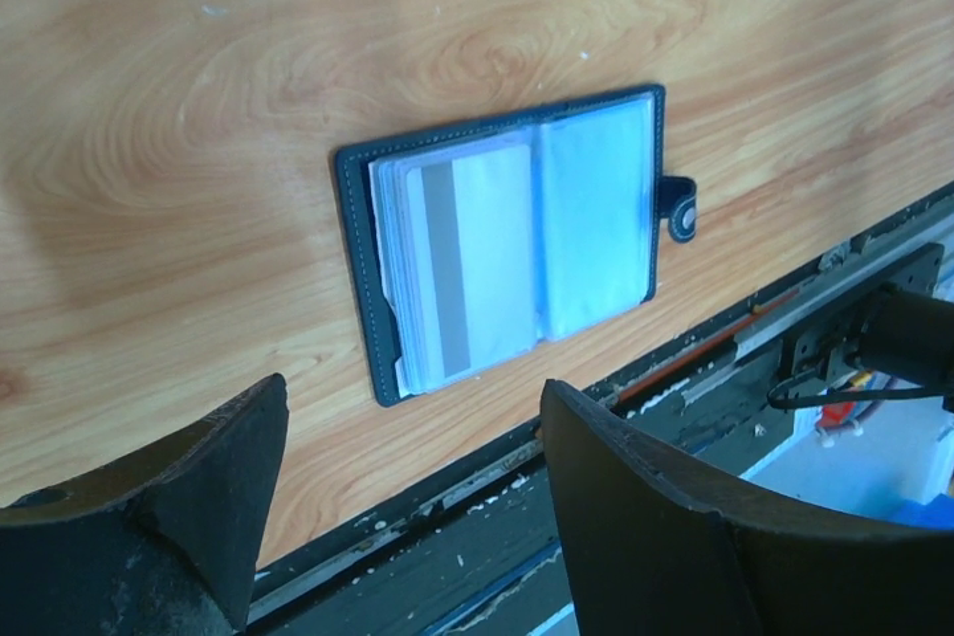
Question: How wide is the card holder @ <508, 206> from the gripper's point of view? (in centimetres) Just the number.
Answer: 9.9

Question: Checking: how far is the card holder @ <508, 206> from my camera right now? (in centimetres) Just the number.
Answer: 22.2

